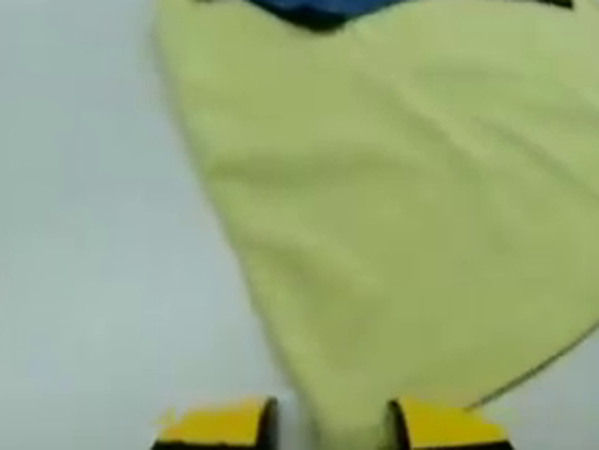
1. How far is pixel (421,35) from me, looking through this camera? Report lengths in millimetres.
219 millimetres
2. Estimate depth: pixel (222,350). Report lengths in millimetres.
129 millimetres
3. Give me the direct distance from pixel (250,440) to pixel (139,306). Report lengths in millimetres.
62 millimetres
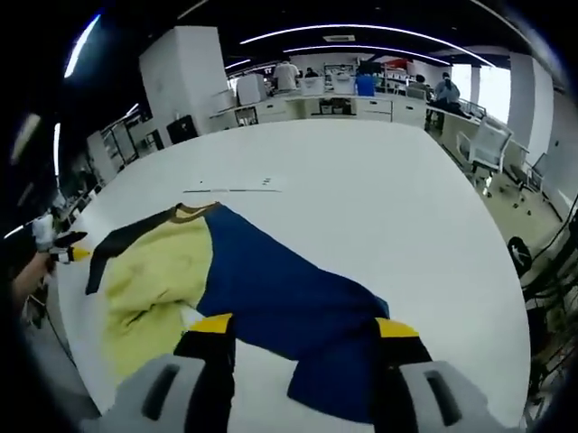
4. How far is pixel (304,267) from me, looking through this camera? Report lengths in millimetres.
230 millimetres
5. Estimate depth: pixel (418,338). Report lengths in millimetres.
70 millimetres
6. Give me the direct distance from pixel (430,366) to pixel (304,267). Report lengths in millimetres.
190 millimetres
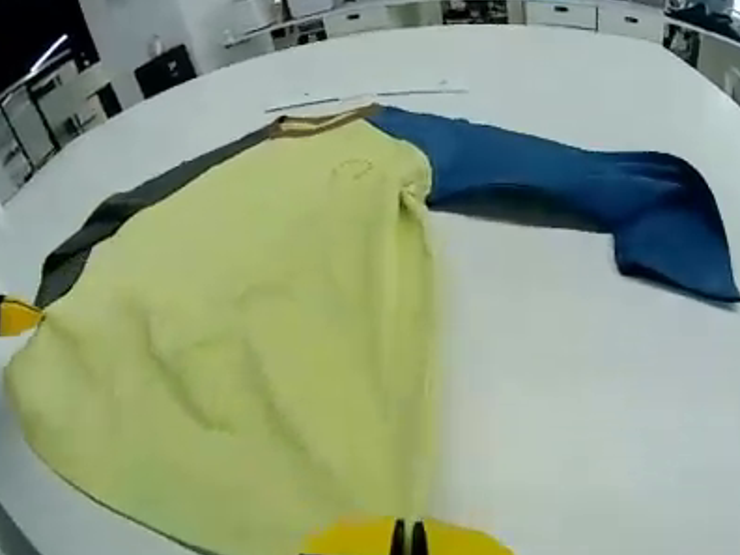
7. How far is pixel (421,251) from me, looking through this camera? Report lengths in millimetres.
228 millimetres
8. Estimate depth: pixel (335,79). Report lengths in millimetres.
595 millimetres
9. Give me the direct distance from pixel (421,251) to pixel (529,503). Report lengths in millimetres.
149 millimetres
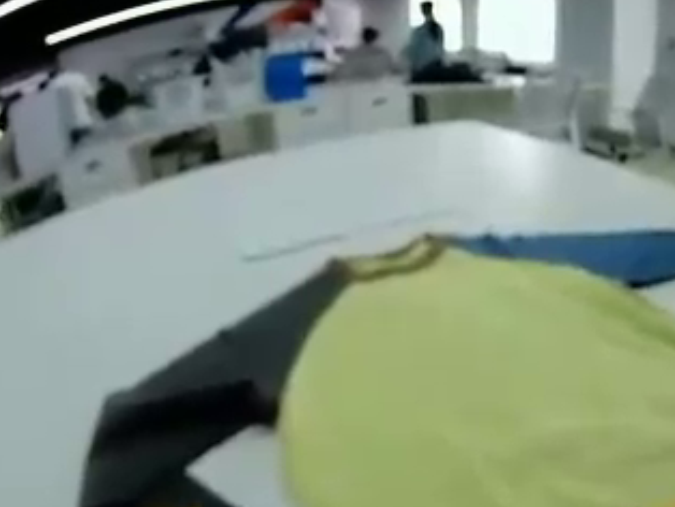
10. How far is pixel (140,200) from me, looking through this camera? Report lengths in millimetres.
894 millimetres
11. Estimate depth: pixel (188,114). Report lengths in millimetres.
2237 millimetres
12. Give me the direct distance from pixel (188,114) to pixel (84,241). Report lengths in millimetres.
1692 millimetres
